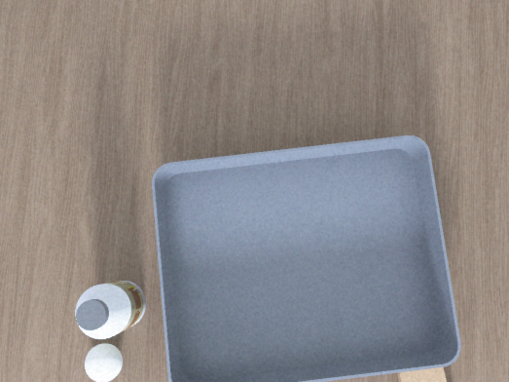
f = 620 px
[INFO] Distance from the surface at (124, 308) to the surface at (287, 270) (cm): 20.6cm
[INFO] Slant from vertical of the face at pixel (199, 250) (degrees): 90°
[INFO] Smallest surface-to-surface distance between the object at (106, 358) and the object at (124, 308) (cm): 1.7cm
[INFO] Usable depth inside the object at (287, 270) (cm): 7.5cm
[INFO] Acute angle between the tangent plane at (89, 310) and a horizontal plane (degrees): 0°
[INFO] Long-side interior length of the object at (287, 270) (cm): 31.3cm
